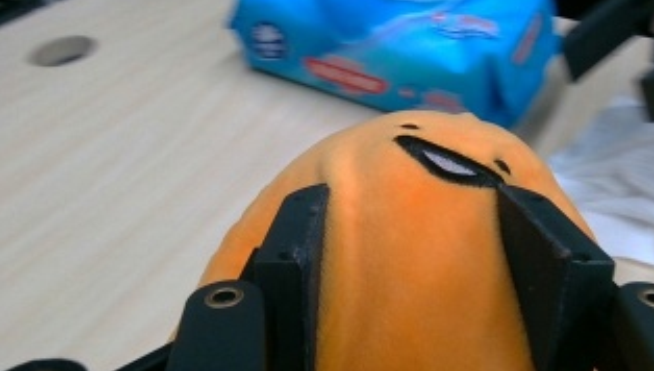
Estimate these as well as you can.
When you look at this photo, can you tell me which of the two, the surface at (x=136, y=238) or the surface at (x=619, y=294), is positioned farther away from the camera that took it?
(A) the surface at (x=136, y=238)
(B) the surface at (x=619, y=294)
A
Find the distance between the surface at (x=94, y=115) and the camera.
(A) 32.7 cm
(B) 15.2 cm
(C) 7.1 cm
A
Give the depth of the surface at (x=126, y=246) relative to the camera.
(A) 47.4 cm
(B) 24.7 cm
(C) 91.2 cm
B
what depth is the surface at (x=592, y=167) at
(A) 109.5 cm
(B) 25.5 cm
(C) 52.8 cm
B
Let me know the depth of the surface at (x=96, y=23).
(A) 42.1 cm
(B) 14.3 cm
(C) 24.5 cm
A
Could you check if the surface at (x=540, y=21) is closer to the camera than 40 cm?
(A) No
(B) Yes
B
